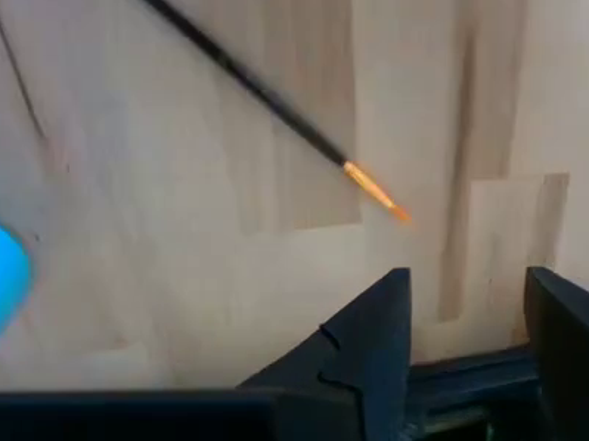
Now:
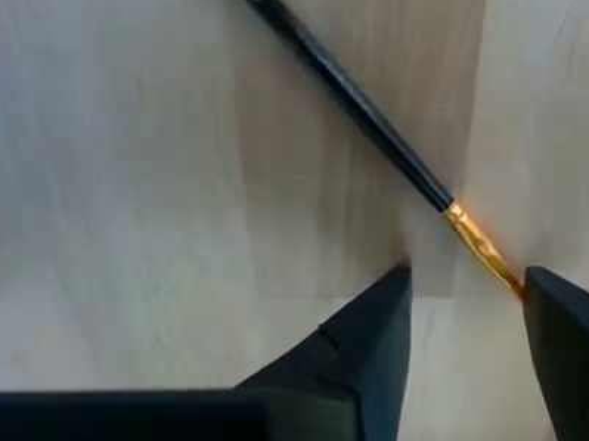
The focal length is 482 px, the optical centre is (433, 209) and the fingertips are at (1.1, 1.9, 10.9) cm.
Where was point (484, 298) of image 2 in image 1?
[381, 222]
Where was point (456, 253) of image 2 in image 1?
[360, 195]
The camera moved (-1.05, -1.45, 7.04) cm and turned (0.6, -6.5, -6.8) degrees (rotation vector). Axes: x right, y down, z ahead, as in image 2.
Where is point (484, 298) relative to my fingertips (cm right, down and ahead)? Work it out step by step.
Same point in image 1: (381, 222)
Lens distortion: small
With the camera's turn undone = (381, 222) rotated by (-0.6, 6.5, 6.8) degrees = (434, 224)
Parallax in y = 224 − 298 = -74 px
Pixels from centre = 224 − 209 = 15 px
Depth = (focal length × move down − pixels from centre × move ahead) ÷ parallax = (482 × (-1.45) − 15 × 7.04) ÷ (-74) = (-698.9 − 105.6) ÷ (-74) = -804.5 ÷ (-74) = 10.9 cm
Right of the camera = (x − centre x) × depth ÷ focal length = (484 − 433) × 10.9 ÷ 482 = 1.2 cm
Down from the camera = (y − centre y) × depth ÷ focal length = (298 − 209) × 10.9 ÷ 482 = 2.0 cm
From the fingertips = (right, down, depth) − fingertips = (1.2, 2.0, 10.9) − (1.1, 1.9, 10.9) = (0.1, 0.1, 0.0) cm
Would closing now pinch that exact spot? yes
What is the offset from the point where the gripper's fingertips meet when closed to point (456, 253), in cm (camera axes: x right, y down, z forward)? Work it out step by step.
Same point in image 1: (360, 195)
Lens distortion: small
With the camera's turn undone = (360, 195) rotated by (-0.6, 6.5, 6.8) degrees = (417, 195)
Parallax in y = 195 − 253 = -58 px
Pixels from centre = 195 − 209 = -14 px
Depth = (focal length × move down − pixels from centre × move ahead) ÷ parallax = (482 × (-1.45) − (-14) × 7.04) ÷ (-58) = (-698.9 − (-98.56)) ÷ (-58) = -600.34 ÷ (-58) = 10.4 cm
Right of the camera = (x − centre x) × depth ÷ focal length = (456 − 433) × 10.4 ÷ 482 = 0.5 cm
Down from the camera = (y − centre y) × depth ÷ focal length = (253 − 209) × 10.4 ÷ 482 = 0.9 cm
From the fingertips = (right, down, depth) − fingertips = (0.5, 0.9, 10.4) − (1.1, 1.9, 10.9) = (-0.6, -1.0, -0.5) cm
Would closing now pinch that exact spot? maybe
